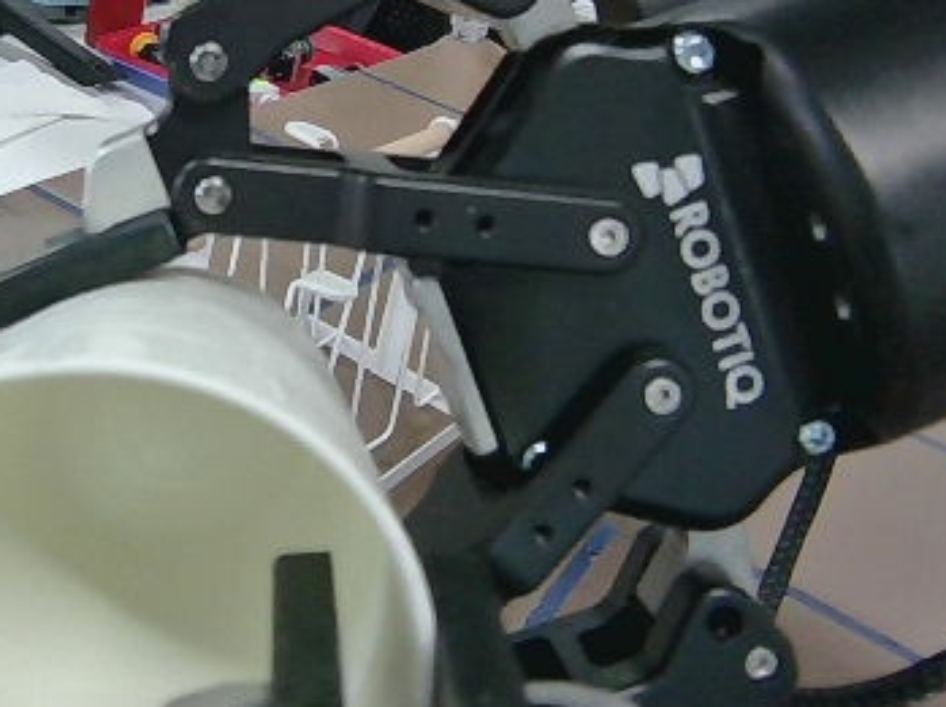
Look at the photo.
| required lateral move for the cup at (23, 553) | left |
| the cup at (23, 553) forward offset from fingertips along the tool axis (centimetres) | 4.7 |
